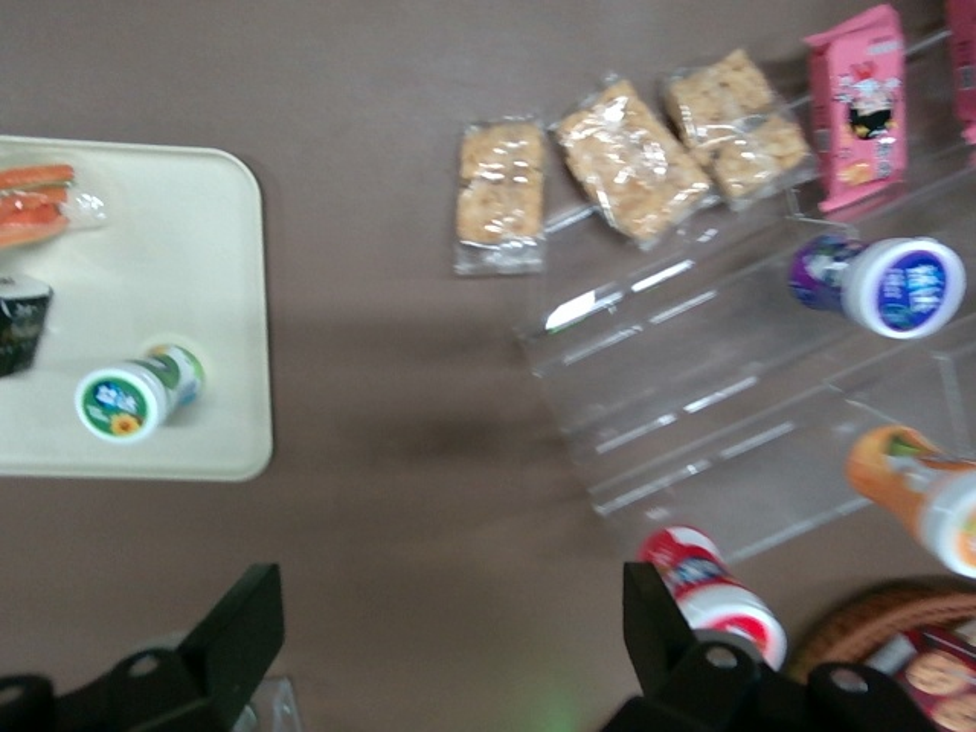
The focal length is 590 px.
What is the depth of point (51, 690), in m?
0.096
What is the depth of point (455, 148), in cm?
44.7
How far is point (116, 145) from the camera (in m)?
0.427
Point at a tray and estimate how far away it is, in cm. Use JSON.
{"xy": [227, 305], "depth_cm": 46.7}
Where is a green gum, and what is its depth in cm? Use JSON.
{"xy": [136, 395], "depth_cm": 39.7}
